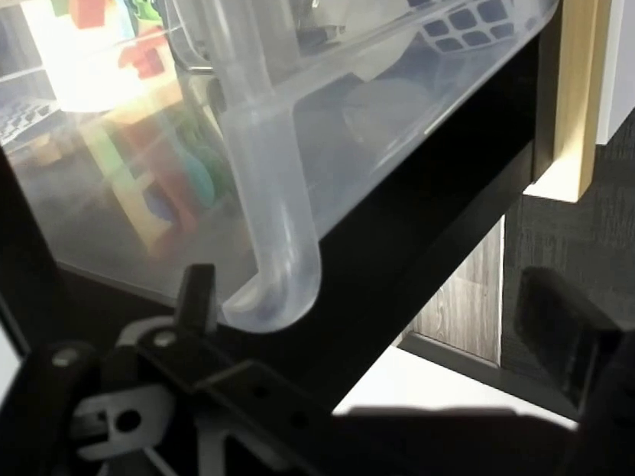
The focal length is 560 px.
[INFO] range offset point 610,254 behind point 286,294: 126.2 cm
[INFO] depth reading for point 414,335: 202.0 cm
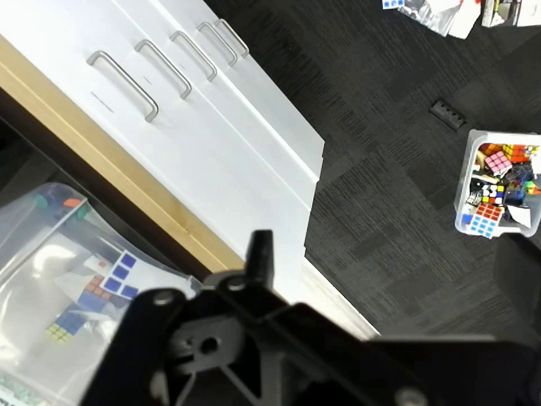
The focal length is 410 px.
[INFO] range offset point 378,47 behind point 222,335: 110.0 cm
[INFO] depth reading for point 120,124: 56.0 cm
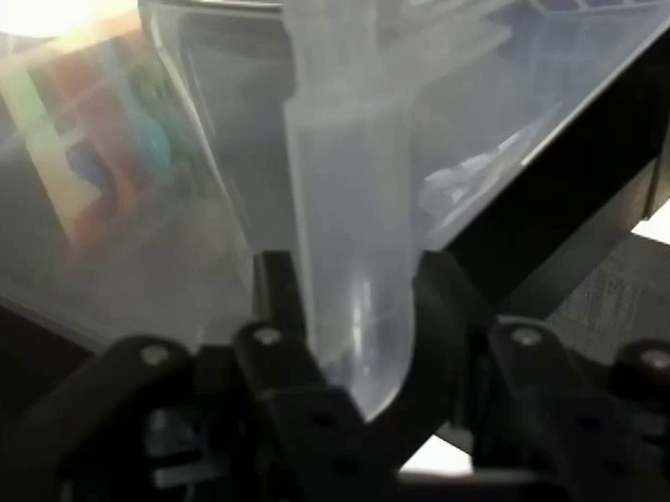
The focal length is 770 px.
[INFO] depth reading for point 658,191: 41.2 cm
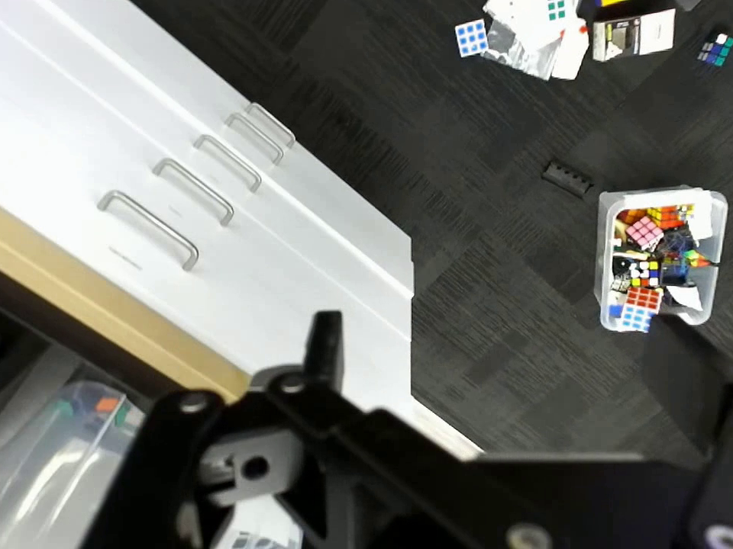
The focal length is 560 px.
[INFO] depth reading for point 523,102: 124.8 cm
